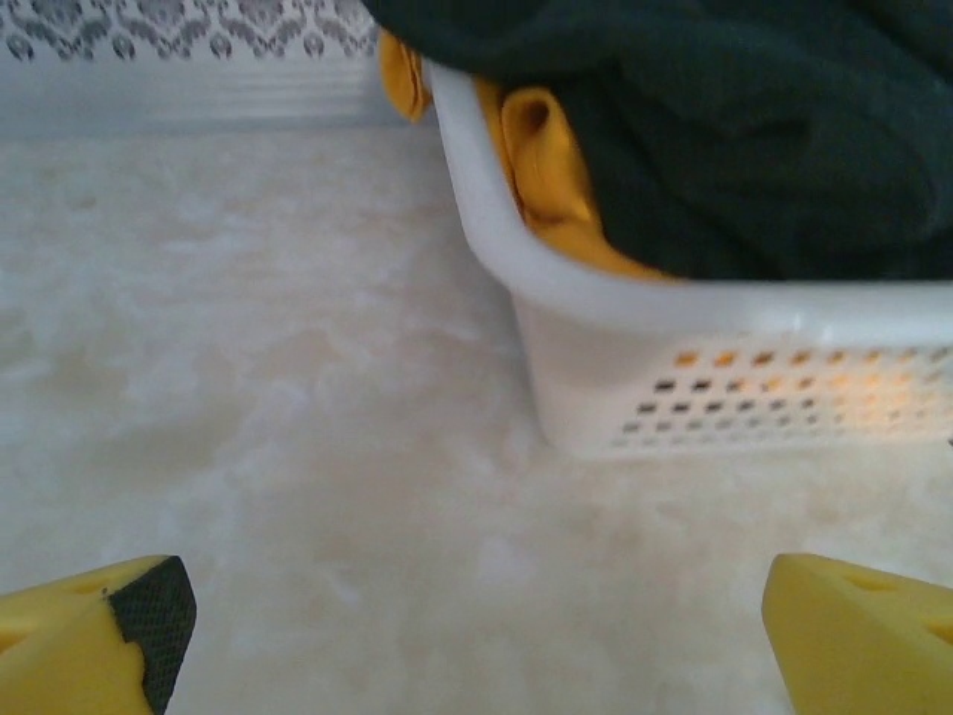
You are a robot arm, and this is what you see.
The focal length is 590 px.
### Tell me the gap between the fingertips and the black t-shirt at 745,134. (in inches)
4.6

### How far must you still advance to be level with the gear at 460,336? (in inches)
Not in frame.

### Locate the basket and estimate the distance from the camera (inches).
700,371, 6.0 inches

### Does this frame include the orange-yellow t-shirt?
Yes.

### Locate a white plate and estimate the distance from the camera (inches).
White plate not found.

